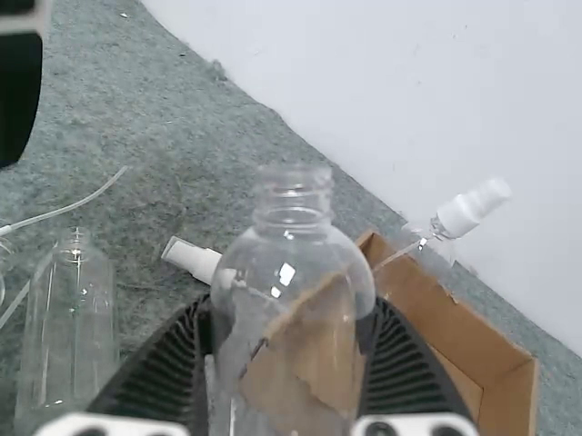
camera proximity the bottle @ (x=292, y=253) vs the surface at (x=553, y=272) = The bottle @ (x=292, y=253).
